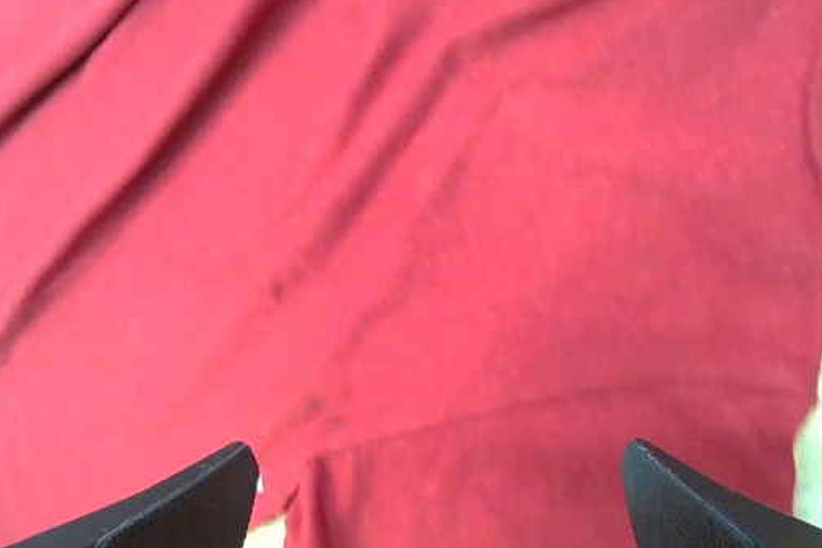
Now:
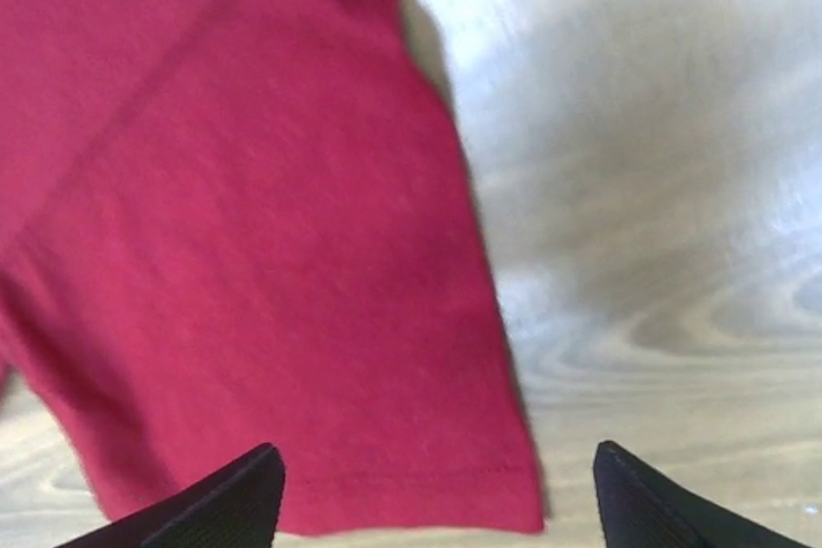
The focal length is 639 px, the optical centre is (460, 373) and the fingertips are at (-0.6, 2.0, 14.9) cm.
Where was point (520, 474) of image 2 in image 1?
out of view
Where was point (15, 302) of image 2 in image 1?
[320, 487]
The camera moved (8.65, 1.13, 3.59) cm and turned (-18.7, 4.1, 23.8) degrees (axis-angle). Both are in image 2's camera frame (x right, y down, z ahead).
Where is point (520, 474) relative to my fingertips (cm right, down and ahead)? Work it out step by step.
Same point in image 1: out of view, so can't triangulate
Depth: about 20.5 cm
Right of the camera = (x - centre x) * depth / focal length = (520 - 460) * 20.5 / 639 = 1.9 cm
Down from the camera = (y - centre y) * depth / focal length = (474 - 373) * 20.5 / 639 = 3.2 cm
Offset = (right, down, depth) - fingertips = (1.9, 3.2, 20.5) - (-0.6, 2.0, 14.9) = (2.5, 1.2, 5.6) cm
Between the fingers? no
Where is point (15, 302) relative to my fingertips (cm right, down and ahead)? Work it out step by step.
Same point in image 1: (320, 487)
Lens distortion: small
With the camera's turn undone = (320, 487) rotated by (18.7, -4.1, -23.8) degrees = (291, 339)
Parallax in x = 291 - 15 = 276 px
Pixels from centre = 291 - 460 = -169 px
Depth = (focal length * move right - pixels from centre * move ahead) / parallax = (639 * 8.65 - (-169) * 3.59) / 276 = (5527.35 - (-606.71)) / 276 = 6134.06 / 276 = 22.2 cm
Right of the camera: about -15.7 cm
Down from the camera: about -2.5 cm
Offset = (right, down, depth) - fingertips = (-15.7, -2.5, 22.2) - (-0.6, 2.0, 14.9) = (-15.1, -4.5, 7.3) cm
Between the fingers? no
